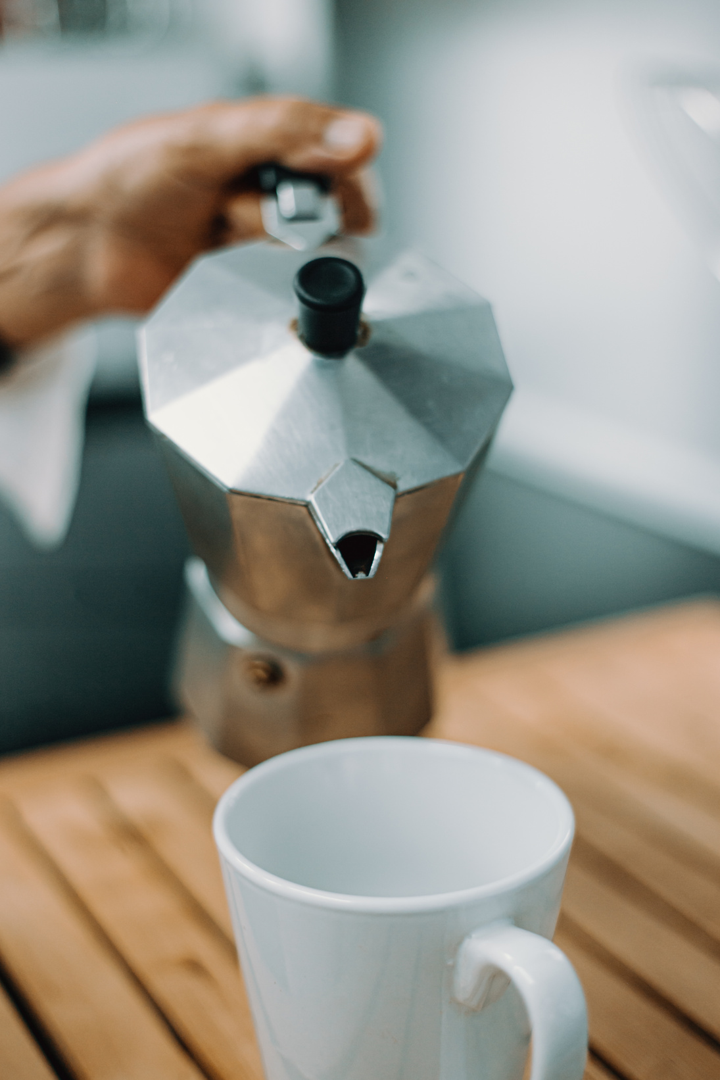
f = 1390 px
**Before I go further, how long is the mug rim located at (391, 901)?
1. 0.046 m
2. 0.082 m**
2

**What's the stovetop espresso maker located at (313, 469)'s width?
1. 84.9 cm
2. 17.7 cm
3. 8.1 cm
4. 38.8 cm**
3

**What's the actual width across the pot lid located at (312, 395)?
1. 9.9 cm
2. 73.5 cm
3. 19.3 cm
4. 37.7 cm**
1

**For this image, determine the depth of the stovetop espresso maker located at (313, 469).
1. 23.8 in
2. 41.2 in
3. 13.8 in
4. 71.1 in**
3

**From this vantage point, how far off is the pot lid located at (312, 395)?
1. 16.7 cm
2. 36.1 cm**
2

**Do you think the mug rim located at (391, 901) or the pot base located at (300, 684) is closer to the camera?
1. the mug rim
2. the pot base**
1

